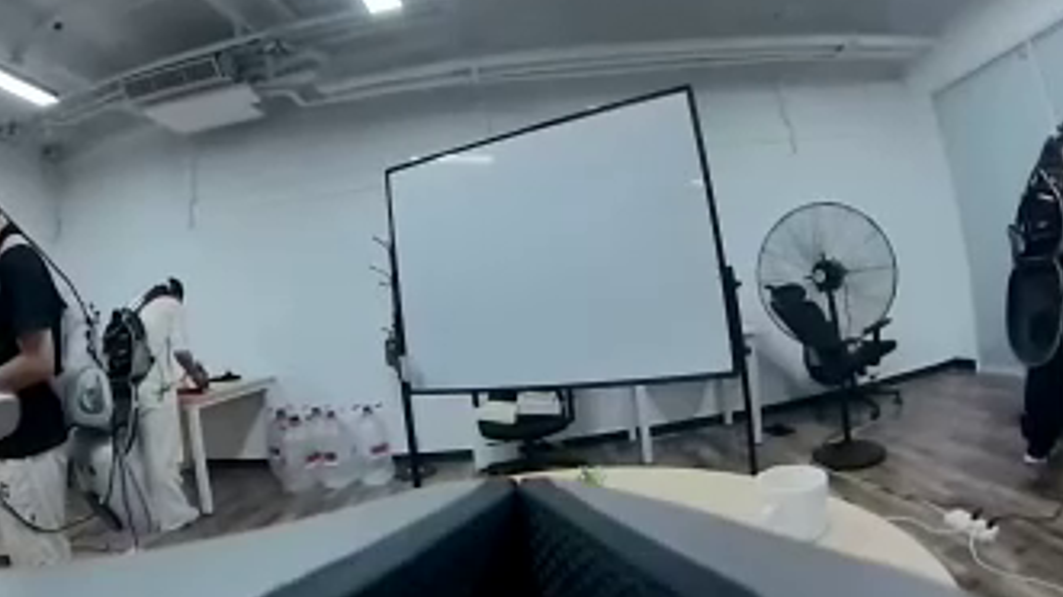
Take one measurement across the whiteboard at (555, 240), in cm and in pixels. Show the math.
Real span: about 86.7 cm
Edge pixels: (541, 128), (574, 386)
Span in the image = sqrt((574 - 541)^2 + (386 - 128)^2) = 260 px
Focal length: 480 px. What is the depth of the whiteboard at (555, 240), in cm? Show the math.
Depth = focal length * real span / span in the image = 480 * 86.7 / 260 = 160.1 cm
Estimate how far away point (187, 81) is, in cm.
295.8
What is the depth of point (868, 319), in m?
2.269
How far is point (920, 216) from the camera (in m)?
3.417
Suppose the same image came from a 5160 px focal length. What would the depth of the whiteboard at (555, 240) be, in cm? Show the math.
Depth = focal length * real span / span in the image = 5160 * 86.7 / 260 = 1720.7 cm
